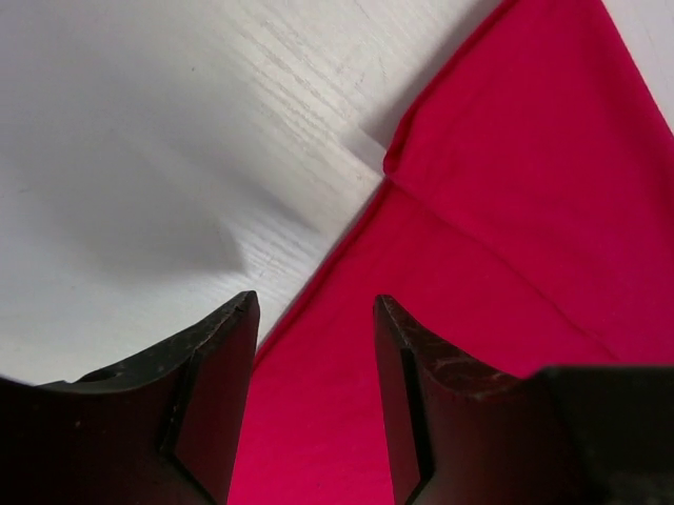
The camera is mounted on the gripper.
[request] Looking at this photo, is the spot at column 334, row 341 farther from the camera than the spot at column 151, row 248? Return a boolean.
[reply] true
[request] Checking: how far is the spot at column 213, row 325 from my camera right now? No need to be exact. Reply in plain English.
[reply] The spot at column 213, row 325 sits about 11 cm away.
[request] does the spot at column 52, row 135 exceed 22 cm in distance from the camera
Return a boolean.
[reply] false
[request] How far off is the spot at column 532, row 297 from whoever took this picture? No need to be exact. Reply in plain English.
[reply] It's roughly 22 cm from the lens.
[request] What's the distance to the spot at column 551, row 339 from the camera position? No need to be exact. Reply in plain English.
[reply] 25 cm or so.
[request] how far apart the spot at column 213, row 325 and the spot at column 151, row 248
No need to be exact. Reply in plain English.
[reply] Around 5 cm.
